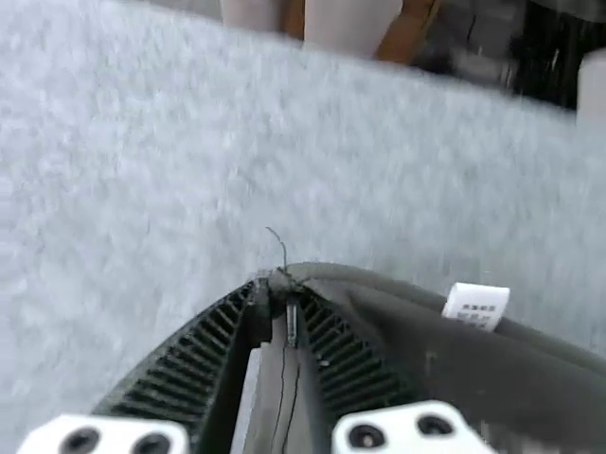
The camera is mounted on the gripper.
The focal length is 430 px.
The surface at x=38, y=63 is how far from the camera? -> About 30.4 cm
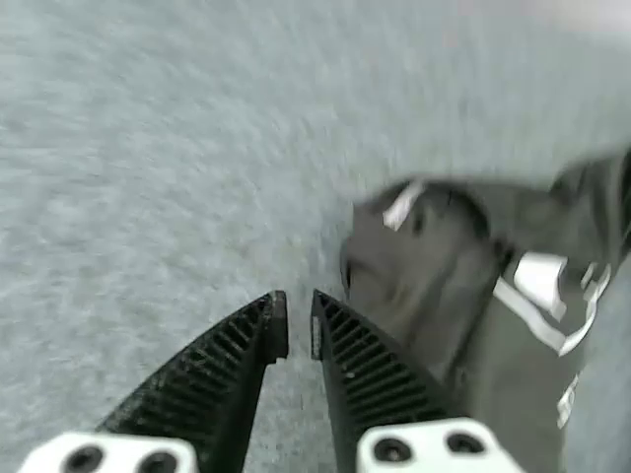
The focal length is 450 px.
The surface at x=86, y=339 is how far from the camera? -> About 20.8 cm
